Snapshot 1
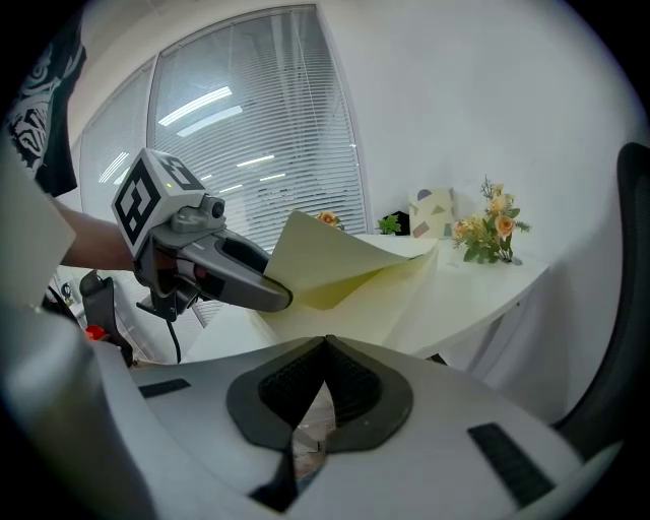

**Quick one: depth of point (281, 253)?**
~0.124 metres

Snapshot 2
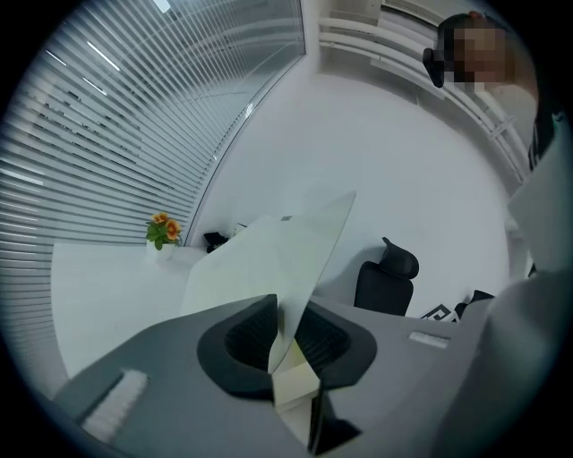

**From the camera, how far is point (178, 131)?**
~0.343 metres

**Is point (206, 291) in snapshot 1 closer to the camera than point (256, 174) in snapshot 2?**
yes

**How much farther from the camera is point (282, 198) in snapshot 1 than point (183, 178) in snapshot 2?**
0.210 metres

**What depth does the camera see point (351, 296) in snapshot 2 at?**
~0.693 metres

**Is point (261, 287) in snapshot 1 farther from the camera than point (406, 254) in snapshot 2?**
no

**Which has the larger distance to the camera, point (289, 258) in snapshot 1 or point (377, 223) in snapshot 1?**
point (377, 223) in snapshot 1

